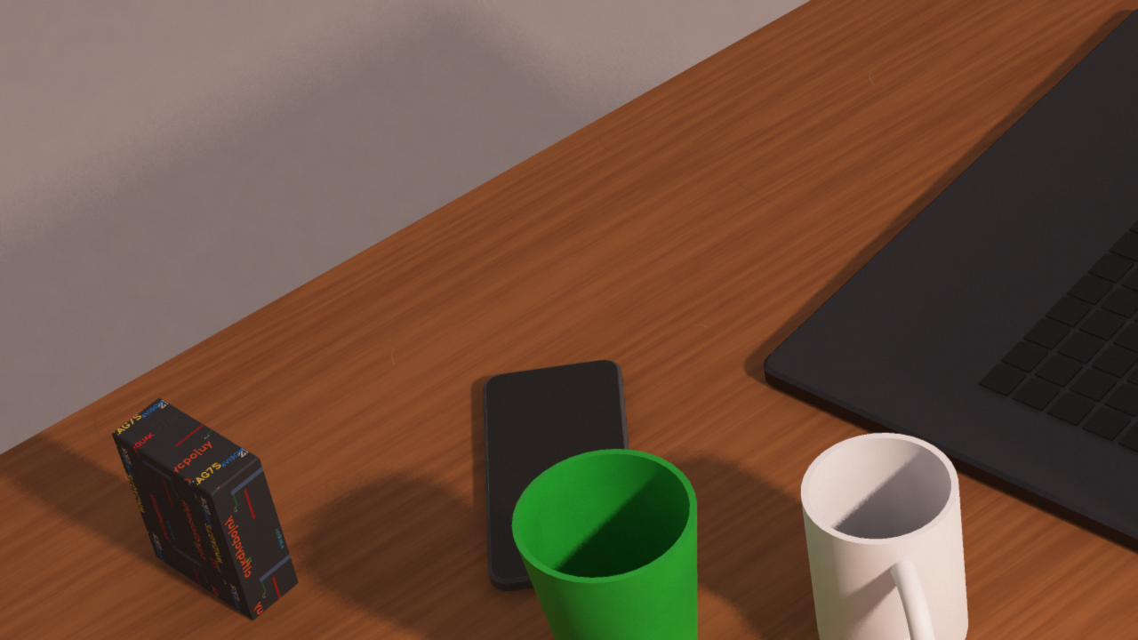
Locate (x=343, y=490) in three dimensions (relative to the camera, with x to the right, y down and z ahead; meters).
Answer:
(-0.109, 0.083, 1.252)

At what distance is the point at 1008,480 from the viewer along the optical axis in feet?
3.86

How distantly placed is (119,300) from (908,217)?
1.23 m

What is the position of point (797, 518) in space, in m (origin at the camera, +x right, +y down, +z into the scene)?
(0.105, 0.092, 1.193)

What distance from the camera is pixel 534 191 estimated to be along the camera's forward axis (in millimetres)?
1408

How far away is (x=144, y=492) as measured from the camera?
1.20 meters

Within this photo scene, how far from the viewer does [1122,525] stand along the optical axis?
1.14 meters

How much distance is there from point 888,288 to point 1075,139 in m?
0.15

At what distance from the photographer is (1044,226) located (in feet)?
4.28

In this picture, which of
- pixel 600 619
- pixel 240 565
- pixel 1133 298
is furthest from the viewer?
pixel 1133 298

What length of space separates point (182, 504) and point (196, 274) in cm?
128.2

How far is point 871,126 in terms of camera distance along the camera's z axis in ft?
4.62

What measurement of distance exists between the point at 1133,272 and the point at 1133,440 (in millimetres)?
118

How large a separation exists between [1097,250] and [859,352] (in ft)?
0.44

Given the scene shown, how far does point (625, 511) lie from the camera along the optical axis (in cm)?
111.2

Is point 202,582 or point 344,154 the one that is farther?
point 344,154

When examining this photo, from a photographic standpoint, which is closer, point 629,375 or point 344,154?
point 629,375

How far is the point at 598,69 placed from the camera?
2.59m

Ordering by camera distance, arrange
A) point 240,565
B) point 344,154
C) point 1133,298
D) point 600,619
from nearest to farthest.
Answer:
point 600,619 < point 240,565 < point 1133,298 < point 344,154

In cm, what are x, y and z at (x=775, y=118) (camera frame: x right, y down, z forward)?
(11.4, -11.1, 142.6)

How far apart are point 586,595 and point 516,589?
13.9 centimetres

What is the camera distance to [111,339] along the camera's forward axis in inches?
93.73

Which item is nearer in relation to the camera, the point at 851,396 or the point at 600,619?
the point at 600,619
